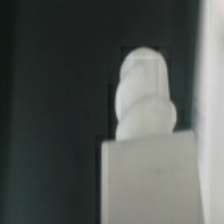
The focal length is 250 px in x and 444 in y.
- range the surface at (188, 5) to the surface at (216, 157) (centimetres): 7
- lens-to-surface at (210, 100) distance (centimetres): 20
- depth to the surface at (194, 29) (centimetres): 20
